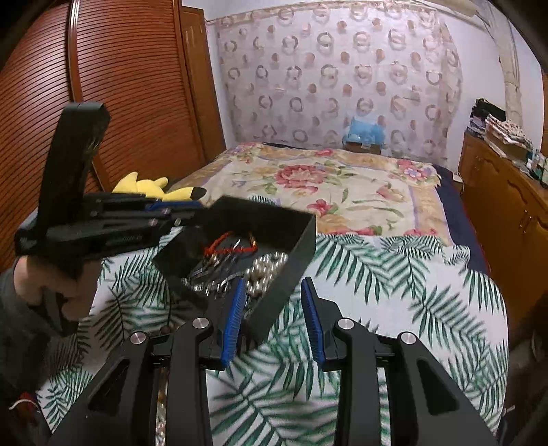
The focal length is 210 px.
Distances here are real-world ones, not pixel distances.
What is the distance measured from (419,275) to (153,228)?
260 millimetres

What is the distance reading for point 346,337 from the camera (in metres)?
0.072

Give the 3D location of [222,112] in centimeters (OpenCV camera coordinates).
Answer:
(-56.6, -133.4, 204.1)

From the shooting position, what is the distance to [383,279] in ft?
0.661

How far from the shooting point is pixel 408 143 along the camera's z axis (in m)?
1.467

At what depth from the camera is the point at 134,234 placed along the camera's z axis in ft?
0.363

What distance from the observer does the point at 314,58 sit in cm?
135.7

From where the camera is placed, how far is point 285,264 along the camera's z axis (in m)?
0.170

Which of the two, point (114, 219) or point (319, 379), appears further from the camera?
point (319, 379)

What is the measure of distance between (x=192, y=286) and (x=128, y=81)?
109.4 cm

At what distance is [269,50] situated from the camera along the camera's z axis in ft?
4.678

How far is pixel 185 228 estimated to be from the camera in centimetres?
22.4

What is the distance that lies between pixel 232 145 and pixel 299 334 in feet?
7.979

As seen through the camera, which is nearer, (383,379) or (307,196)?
(383,379)

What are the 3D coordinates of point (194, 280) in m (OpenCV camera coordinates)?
(-0.092, 0.058, 0.233)

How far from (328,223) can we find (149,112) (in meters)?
1.038

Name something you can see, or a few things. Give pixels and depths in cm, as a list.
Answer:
- box (271, 220): 24.2 cm
- slatted wooden wardrobe (120, 103): 66.5 cm

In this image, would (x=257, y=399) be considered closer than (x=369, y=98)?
Yes
